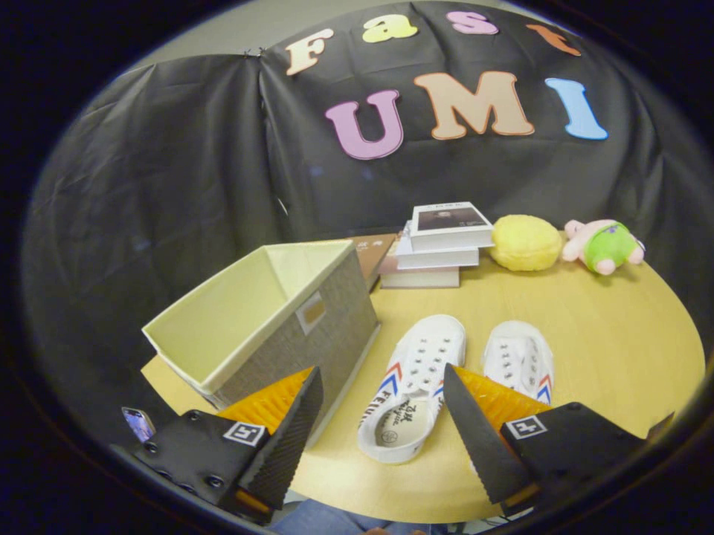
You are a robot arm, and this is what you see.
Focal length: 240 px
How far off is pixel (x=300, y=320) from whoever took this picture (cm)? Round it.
Close to 22 centimetres.

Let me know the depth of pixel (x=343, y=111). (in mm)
Depth: 869 millimetres.

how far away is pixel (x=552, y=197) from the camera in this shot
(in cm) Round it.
Pixel (x=552, y=197) sits about 65 centimetres away.

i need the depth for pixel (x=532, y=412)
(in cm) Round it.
Roughly 6 centimetres from the viewpoint.

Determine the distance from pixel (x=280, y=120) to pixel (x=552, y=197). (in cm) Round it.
Estimated: 124 centimetres.

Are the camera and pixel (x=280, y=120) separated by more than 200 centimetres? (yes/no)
no

